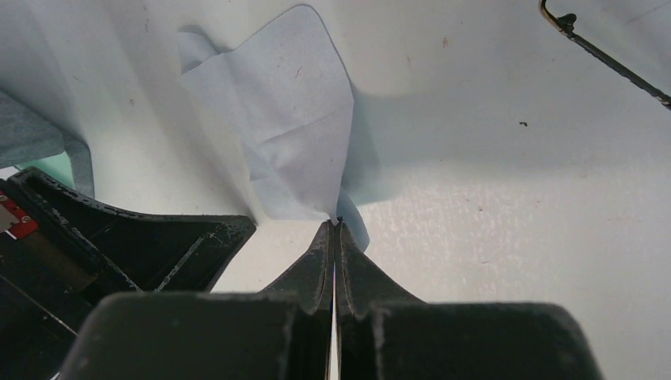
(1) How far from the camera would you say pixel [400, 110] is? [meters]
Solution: 0.159 m
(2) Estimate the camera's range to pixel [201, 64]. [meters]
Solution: 0.201 m
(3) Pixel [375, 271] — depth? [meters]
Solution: 0.090 m
